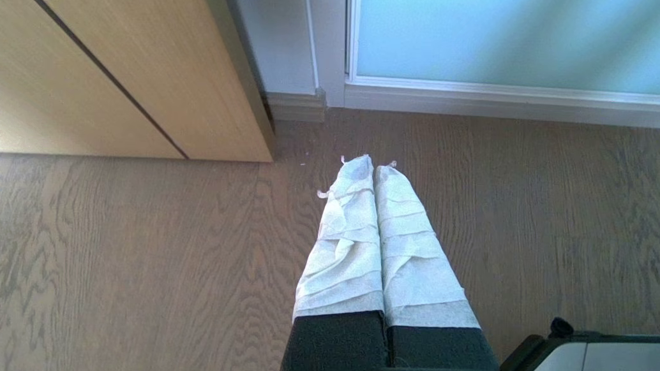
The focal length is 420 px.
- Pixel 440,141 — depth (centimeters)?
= 79.6
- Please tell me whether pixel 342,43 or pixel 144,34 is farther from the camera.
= pixel 342,43
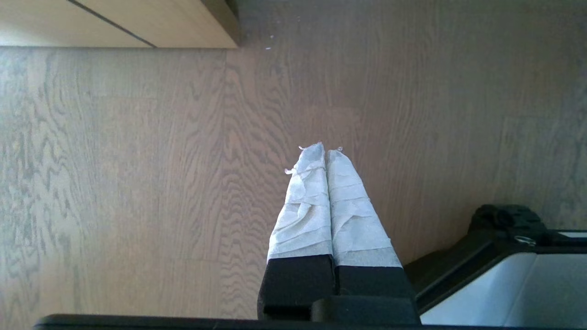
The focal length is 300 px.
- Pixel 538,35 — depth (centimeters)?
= 55.7
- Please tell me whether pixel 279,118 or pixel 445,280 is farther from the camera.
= pixel 279,118
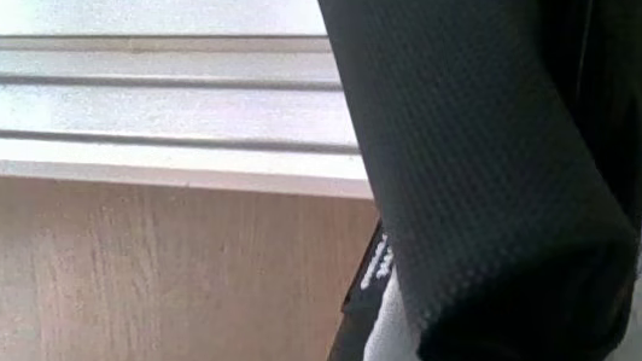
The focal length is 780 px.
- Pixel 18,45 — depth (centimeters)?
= 63.6
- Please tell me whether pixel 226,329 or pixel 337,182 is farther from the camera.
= pixel 226,329
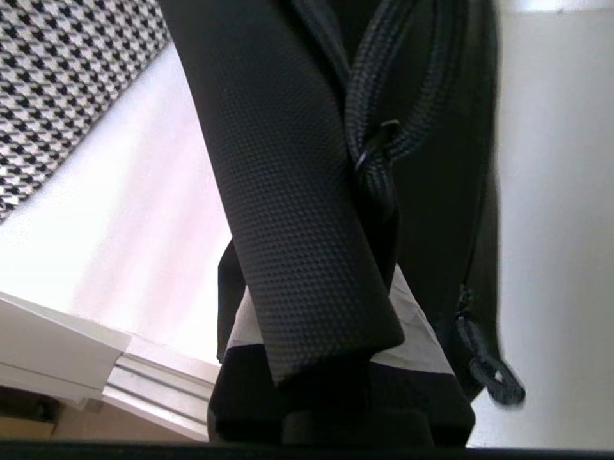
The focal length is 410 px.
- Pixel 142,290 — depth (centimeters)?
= 43.1
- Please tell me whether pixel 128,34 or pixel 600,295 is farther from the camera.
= pixel 128,34
